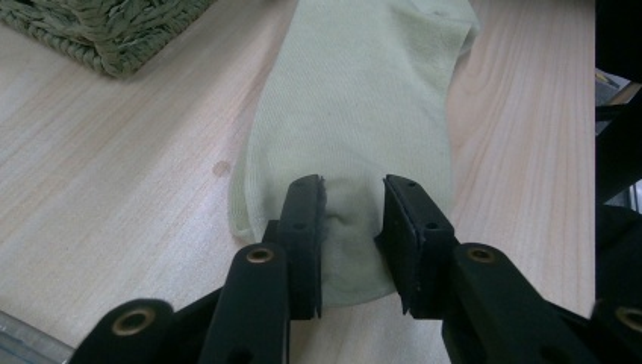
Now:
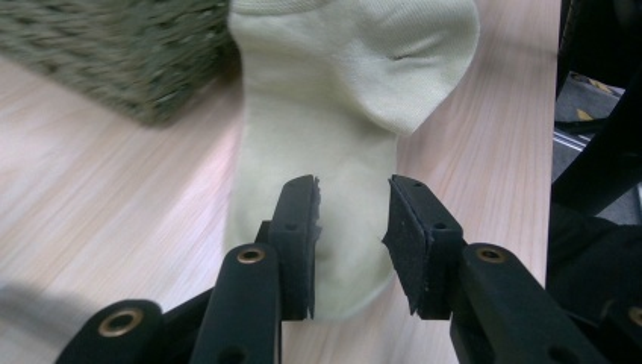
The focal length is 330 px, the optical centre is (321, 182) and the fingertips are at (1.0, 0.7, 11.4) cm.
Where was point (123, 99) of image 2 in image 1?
[74, 39]
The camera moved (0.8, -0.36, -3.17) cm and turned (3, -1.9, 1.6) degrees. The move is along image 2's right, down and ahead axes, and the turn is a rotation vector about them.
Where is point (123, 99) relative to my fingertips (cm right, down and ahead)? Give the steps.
Match in image 1: (74, 39)
Lens distortion: small
Corrected for the turn = (74, 39) rotated by (-3, 1.9, -1.6) degrees = (92, 69)
Disparity in x = 92 - 123 = -31 px
Pixels from centre = 92 - 321 = -229 px
Depth = (focal length * move right - pixels from centre * move ahead) / disparity = (330 * 0.8 - (-229) * (-3.17)) / (-31) = (264 - 725.93) / (-31) = -461.93 / (-31) = 14.9 cm
Right of the camera = (x - centre x) * depth / focal length = (123 - 321) * 14.9 / 330 = -8.9 cm
Down from the camera = (y - centre y) * depth / focal length = (99 - 182) * 14.9 / 330 = -3.7 cm
Offset = (right, down, depth) - fingertips = (-8.9, -3.7, 14.9) - (1.0, 0.7, 11.4) = (-9.9, -4.4, 3.5) cm
If I closed now, would that point be between the fingertips? no
